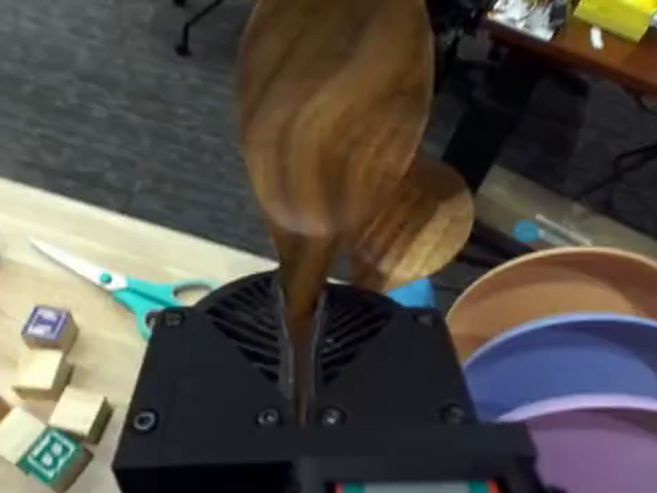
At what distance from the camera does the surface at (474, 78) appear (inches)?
It's about 104.6 in away.
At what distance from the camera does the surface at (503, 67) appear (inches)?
It's about 56.2 in away.
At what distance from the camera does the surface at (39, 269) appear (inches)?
It's about 18.0 in away.
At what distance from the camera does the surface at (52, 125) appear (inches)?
It's about 67.9 in away.
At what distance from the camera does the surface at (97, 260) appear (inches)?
It's about 18.7 in away.
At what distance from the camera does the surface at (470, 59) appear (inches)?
It's about 106.2 in away.
